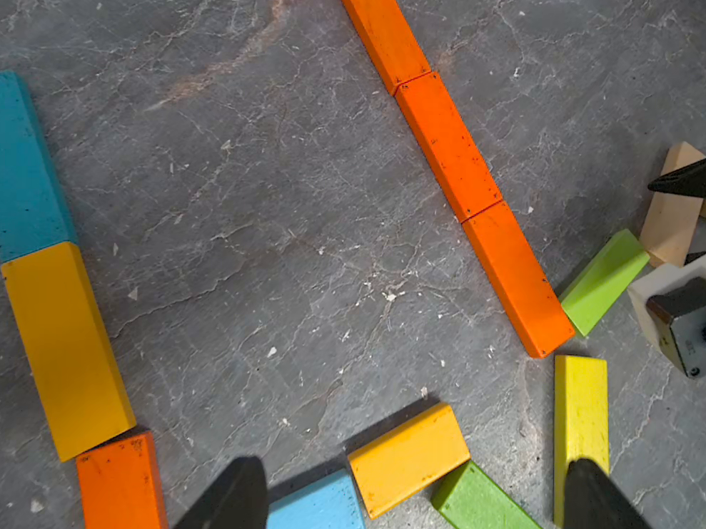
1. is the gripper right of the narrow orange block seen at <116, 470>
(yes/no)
Yes.
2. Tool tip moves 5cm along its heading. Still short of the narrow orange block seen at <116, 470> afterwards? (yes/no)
Yes.
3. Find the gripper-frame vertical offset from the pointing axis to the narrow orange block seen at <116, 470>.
10.6cm down.
